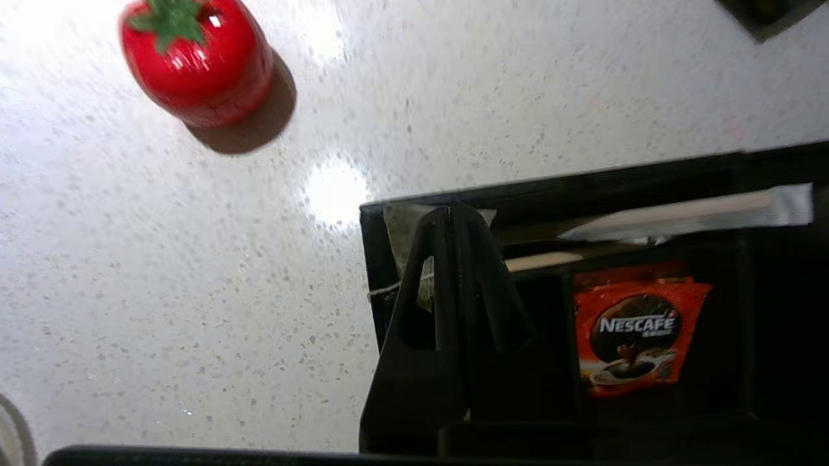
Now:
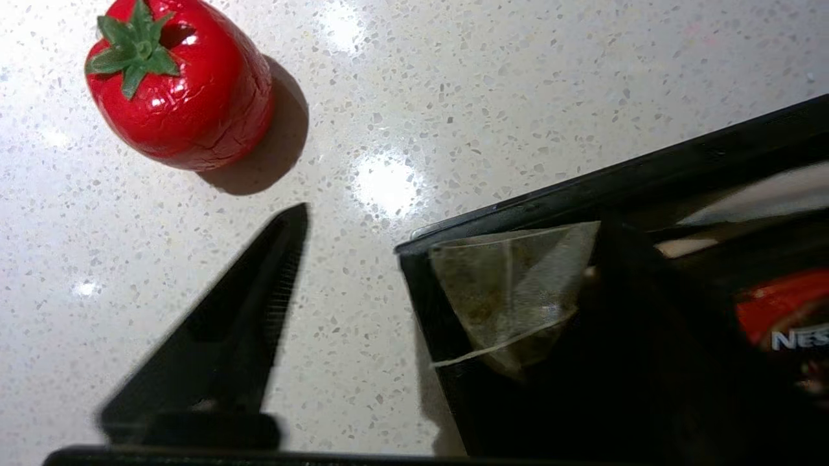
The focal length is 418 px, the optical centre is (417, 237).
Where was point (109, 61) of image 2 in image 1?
[146, 20]
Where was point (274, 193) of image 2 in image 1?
[254, 157]
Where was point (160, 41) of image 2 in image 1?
[193, 14]
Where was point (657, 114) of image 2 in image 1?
[560, 155]
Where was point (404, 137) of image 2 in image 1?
[371, 134]
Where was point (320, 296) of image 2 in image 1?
[277, 249]
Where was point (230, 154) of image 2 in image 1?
[227, 116]
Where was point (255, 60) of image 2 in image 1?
[265, 46]
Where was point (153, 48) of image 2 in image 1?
[185, 17]
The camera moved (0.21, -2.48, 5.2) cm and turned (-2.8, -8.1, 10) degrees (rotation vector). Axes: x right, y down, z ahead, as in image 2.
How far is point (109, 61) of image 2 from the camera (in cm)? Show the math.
In image 1: (146, 20)
Lens distortion: small
Corrected for the turn = (146, 20) rotated by (2.8, 8.1, -10) degrees = (186, 56)
Shift in x = 186 − 109 = 77 px
Pixels from centre = 186 − 417 = -231 px
Depth = (focal length × move right − pixels from centre × move ahead) / shift = (418 × 0.21 − (-231) × 5.2) / 77 = (87.78 − (-1201.2)) / 77 = 1288.98 / 77 = 16.7 cm
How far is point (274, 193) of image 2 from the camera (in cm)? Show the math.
In image 1: (254, 157)
Lens distortion: small
Corrected for the turn = (254, 157) rotated by (2.8, 8.1, -10) degrees = (305, 163)
Shift in x = 305 − 274 = 31 px
Pixels from centre = 305 − 417 = -112 px
Depth = (focal length × move right − pixels from centre × move ahead) / shift = (418 × 0.21 − (-112) × 5.2) / 31 = (87.78 − (-582.4)) / 31 = 670.18 / 31 = 21.6 cm
